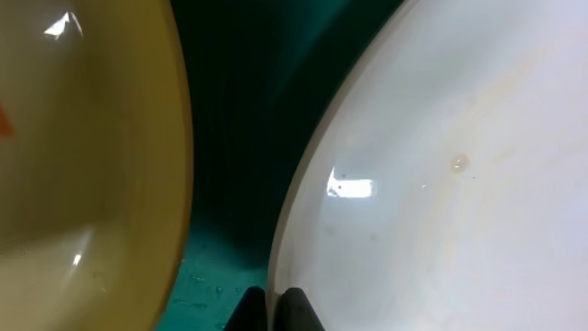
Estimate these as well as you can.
- Estimate how far from the lens point (56, 269) is. (Unit: inches) Just the number.
= 3.5
- Guess how far point (178, 225) is from the lens. (Unit: inches) Just the number.
= 3.5
- From where this photo was taken, how far away is the yellow-green plate at pixel (21, 131)? (Unit: inches) Just the number.
= 3.0
- More than 6 in between the camera and point (280, 78)?
= Nope
- What's the z-distance of point (434, 120) from the camera? (Unit: inches) Just the number.
= 3.6
- How far away from the viewer does point (100, 211) sit? (Unit: inches) Just the number.
= 3.4
- Can you tell how far point (93, 89) is from the camera? (Unit: inches) Just the number.
= 3.0
- Camera-to-point (105, 125) range? (Unit: inches) Just the number.
= 3.1
